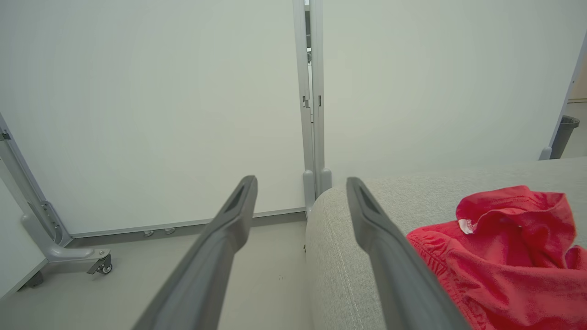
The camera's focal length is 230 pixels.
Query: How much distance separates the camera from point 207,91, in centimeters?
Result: about 69.3 cm
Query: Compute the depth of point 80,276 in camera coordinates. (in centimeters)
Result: about 74.9 cm
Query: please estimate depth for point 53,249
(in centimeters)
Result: about 71.1 cm
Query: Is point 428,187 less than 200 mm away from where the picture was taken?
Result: no
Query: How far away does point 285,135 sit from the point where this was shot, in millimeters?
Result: about 770 mm
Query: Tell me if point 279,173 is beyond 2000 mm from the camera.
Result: no
